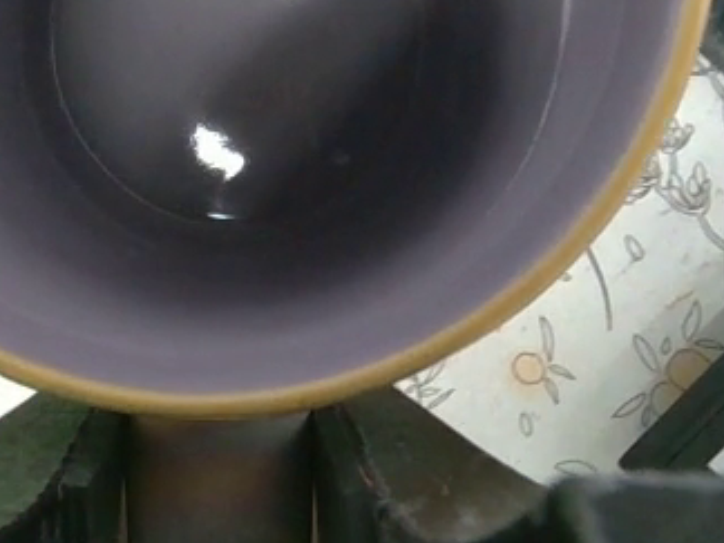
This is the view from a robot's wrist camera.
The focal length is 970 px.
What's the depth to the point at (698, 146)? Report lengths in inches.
That's 10.4 inches.
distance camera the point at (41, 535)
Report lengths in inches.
About 2.5 inches.
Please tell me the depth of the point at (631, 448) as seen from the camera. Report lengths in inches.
9.7 inches.
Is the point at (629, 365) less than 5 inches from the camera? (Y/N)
N
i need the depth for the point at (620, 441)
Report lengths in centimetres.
The camera is 26.6 centimetres from the point at (620, 441).
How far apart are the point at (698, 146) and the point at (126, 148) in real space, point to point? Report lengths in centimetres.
My estimate is 17.4 centimetres.
